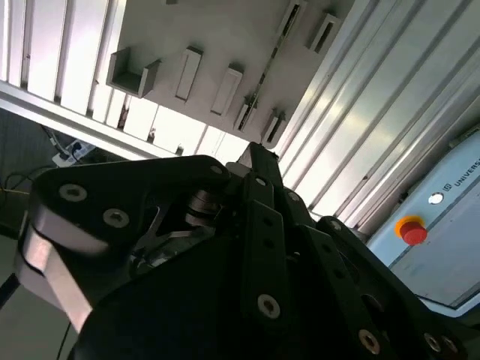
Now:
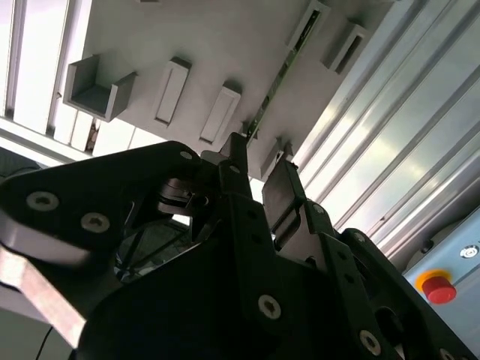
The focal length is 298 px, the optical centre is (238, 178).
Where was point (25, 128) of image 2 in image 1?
[70, 111]
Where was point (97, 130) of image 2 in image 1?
[127, 110]
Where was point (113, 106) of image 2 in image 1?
[144, 85]
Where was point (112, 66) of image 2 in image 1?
[141, 55]
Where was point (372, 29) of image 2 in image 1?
[342, 17]
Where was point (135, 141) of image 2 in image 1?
[158, 117]
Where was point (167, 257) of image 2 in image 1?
[179, 249]
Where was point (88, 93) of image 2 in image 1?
[123, 77]
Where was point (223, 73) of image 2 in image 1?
[228, 57]
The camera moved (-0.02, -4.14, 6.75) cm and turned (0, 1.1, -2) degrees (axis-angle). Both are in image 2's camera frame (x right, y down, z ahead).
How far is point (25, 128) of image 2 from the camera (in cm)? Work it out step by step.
Same point in image 1: (70, 111)
Lens distortion: small
Without the rotation = (70, 111) rotated by (0, -1.1, 2) degrees = (65, 104)
Disparity in x = 65 - 25 = 40 px
Pixels from centre = 65 - 238 = -173 px
Depth = (focal length × move right - pixels from centre × move ahead) / disparity = (298 × (-0.02) - (-173) × 6.75) / 40 = (-5.96 - (-1167.75)) / 40 = 1161.79 / 40 = 29.0 cm
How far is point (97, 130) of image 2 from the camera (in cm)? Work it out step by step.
Same point in image 1: (127, 110)
Lens distortion: small
Without the rotation = (127, 110) rotated by (0, -1.1, 2) degrees = (123, 106)
Disparity in x = 123 - 97 = 26 px
Pixels from centre = 123 - 238 = -115 px
Depth = (focal length × move right - pixels from centre × move ahead) / disparity = (298 × (-0.02) - (-115) × 6.75) / 26 = (-5.96 - (-776.25)) / 26 = 770.29 / 26 = 29.6 cm
